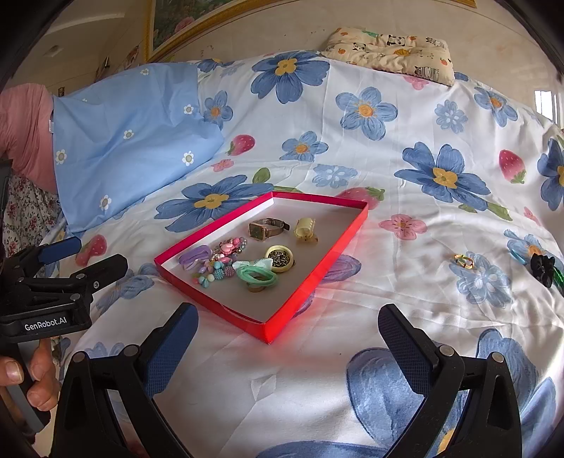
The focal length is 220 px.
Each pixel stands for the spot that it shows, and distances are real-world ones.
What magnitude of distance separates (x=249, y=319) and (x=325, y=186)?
0.407 metres

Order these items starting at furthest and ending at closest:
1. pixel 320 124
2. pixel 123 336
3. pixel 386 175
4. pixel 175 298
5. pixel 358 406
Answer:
1. pixel 320 124
2. pixel 386 175
3. pixel 175 298
4. pixel 123 336
5. pixel 358 406

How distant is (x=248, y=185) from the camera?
527 millimetres

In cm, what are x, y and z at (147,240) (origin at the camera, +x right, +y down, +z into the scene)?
(-26.5, -0.2, 35.6)

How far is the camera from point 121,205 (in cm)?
50.6

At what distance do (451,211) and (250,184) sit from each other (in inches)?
18.37

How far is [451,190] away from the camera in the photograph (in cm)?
41.3

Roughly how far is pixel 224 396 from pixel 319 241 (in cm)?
23.5

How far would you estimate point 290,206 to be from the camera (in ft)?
1.396

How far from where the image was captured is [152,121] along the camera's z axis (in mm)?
640

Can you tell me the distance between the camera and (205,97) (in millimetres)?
701

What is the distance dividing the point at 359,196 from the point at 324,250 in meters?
0.204

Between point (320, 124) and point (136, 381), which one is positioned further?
point (320, 124)

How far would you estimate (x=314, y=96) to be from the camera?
54.1 centimetres

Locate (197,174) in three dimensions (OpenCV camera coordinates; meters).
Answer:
(-0.285, -0.215, 0.634)

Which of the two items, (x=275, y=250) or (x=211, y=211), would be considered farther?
(x=211, y=211)

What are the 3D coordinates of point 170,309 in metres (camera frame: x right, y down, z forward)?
(-0.117, 0.069, 0.190)

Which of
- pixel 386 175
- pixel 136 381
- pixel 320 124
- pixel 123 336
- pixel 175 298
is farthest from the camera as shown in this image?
pixel 320 124

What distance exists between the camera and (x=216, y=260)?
272 millimetres

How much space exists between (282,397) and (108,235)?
1.692ft

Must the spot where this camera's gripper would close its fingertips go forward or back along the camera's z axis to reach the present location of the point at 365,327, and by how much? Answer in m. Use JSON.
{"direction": "forward", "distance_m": 0.039}

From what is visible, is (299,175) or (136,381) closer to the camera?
(136,381)

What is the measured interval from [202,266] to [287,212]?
0.191 metres

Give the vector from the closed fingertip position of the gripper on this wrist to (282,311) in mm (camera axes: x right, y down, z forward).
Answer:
(-4, 21, 42)

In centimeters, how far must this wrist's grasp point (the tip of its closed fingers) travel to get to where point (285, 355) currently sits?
5.6

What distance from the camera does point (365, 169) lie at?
20.42 inches

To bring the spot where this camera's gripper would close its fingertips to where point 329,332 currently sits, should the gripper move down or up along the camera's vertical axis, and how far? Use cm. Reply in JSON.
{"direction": "down", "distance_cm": 4.0}
